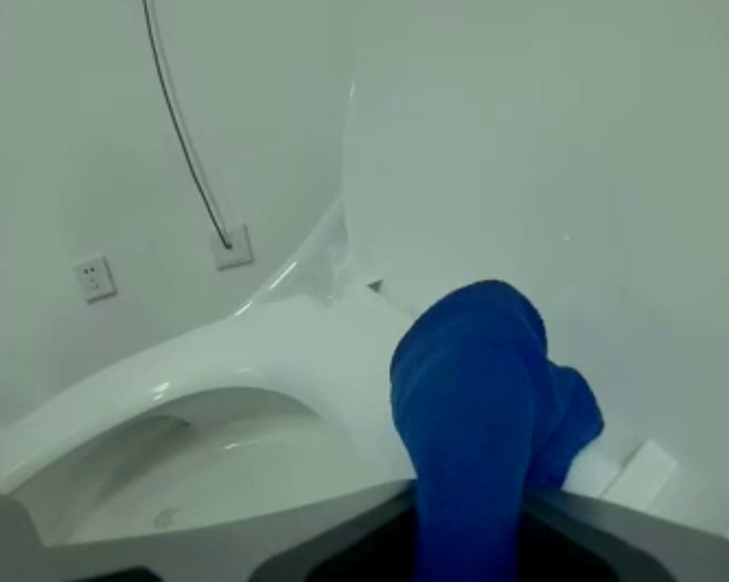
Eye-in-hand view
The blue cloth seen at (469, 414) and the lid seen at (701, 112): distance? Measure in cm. Going straight from the blue cloth seen at (469, 414) to the lid seen at (701, 112) covers 12.4 centimeters.
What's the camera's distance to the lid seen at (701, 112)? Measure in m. The distance between the lens and the lid seen at (701, 112) is 0.064 meters.
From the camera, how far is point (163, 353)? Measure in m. Point (163, 353) appears at a camera distance of 0.280 meters.
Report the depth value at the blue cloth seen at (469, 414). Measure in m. The blue cloth seen at (469, 414) appears at a camera distance of 0.083 meters.
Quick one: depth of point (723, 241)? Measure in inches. From the viewpoint of this photo, point (723, 241) is 2.4 inches away.
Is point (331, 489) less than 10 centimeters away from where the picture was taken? No.
